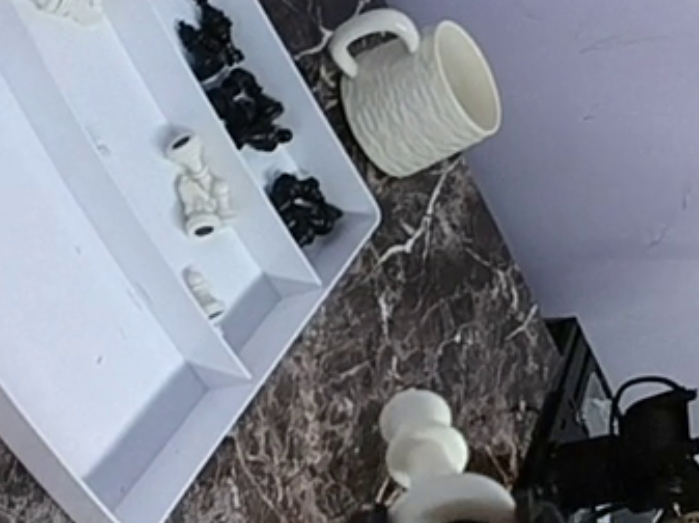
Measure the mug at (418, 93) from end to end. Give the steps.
True span: about 11.6 cm
Edges: (377, 11), (449, 156)
Apparent span = sqrt((449 - 377)^2 + (156 - 11)^2) = 162 px
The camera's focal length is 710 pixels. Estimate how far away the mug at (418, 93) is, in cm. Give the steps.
Depth = focal length * true span / apparent span = 710 * 11.6 / 162 = 50.8 cm
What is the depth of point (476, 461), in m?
0.501
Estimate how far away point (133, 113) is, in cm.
34.2
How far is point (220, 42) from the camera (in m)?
0.412
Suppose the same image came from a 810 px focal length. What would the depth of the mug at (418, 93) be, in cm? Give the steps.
Depth = focal length * true span / apparent span = 810 * 11.6 / 162 = 58.0 cm
